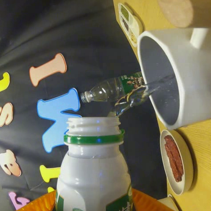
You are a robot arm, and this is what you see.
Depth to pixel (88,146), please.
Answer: 0.081 meters
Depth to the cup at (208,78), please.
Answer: 0.060 meters
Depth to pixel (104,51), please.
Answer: 0.798 meters
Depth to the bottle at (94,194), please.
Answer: 0.069 meters
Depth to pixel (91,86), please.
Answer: 0.776 meters
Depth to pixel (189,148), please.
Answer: 0.253 meters
